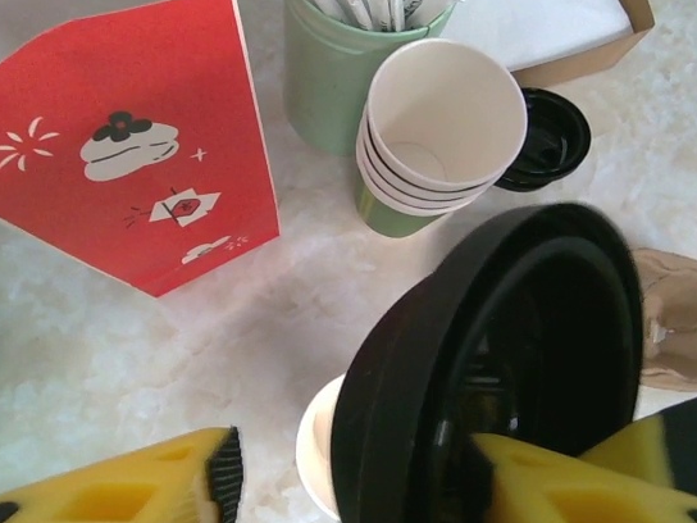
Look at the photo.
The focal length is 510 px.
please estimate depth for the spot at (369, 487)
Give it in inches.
Somewhere near 2.8 inches.
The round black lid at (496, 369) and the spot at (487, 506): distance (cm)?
About 5.3 centimetres.
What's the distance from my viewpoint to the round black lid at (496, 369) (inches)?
The round black lid at (496, 369) sits about 5.1 inches away.
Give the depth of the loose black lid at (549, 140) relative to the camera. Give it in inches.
It's roughly 16.5 inches from the lens.
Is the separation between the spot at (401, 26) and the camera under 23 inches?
Yes.
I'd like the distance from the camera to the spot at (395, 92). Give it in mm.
I'd estimate 300 millimetres.
